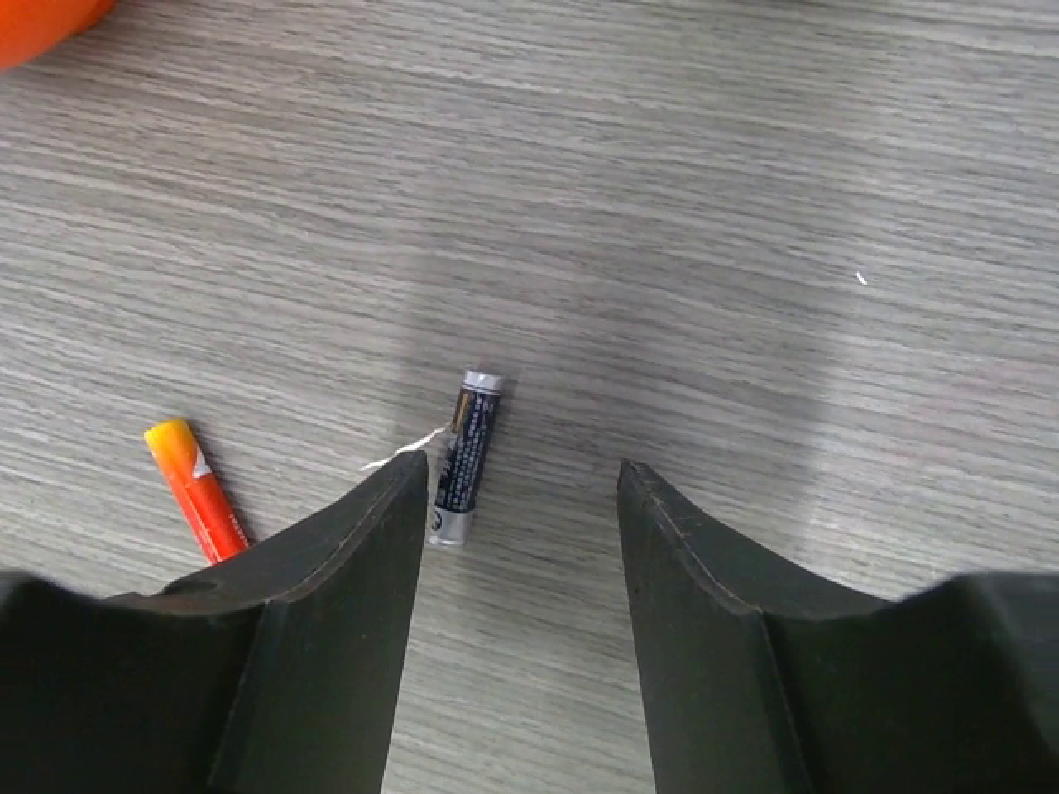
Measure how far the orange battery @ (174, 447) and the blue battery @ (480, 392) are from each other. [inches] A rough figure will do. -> 3
